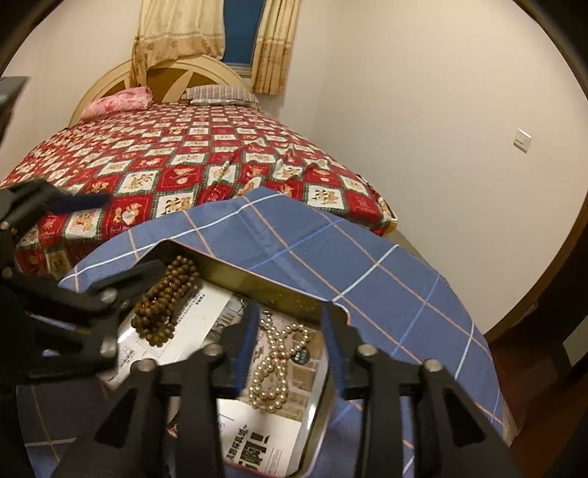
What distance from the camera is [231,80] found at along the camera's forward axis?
1.577 meters

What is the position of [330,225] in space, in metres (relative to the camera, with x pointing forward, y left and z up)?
(0.340, -0.066, 0.039)

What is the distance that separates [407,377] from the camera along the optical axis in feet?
0.219

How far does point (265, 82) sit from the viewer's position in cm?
167.6

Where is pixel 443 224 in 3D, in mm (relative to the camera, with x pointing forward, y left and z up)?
(1079, -909, 154)

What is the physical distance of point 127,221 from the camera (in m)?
0.301

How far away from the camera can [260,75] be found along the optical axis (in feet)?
5.306

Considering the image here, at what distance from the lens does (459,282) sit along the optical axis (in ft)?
3.287

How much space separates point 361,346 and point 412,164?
1.487 meters

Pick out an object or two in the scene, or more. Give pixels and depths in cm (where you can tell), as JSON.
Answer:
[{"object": "tray", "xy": [279, 291], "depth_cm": 20.2}, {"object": "pearl necklace", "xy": [274, 368]}]

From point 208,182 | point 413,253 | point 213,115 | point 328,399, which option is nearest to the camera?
point 328,399

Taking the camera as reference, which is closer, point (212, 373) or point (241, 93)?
point (212, 373)

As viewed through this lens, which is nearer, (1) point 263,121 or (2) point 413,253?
(1) point 263,121

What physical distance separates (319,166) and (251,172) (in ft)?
0.665

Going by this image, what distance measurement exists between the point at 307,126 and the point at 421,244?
177.4 centimetres

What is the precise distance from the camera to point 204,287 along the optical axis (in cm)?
23.0

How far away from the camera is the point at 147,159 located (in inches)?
17.11

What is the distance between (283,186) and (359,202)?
7.20 inches
